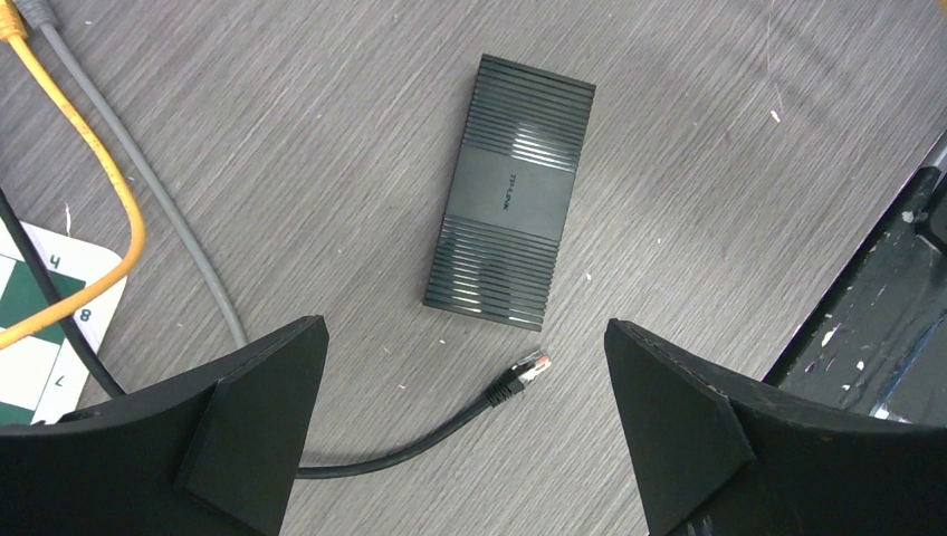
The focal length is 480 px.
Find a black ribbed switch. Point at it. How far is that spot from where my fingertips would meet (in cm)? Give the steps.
Where the fingertips would meet: at (463, 328), depth ≈ 14.9 cm
Black ribbed switch: at (531, 105), depth ≈ 26.0 cm
Ahead = object depth − fingertip depth = 26.0 − 14.9 = 11.1 cm
Right of the fingertips ≈ 3.4 cm
Down from the fingertips ≈ -10.7 cm
Straight-line distance = √(ahead² + right² + down²) = √(11.1² + 3.4² + (-10.7)²) = 15.8 cm
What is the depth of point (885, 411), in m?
0.30
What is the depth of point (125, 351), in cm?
26.3
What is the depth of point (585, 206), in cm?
29.0
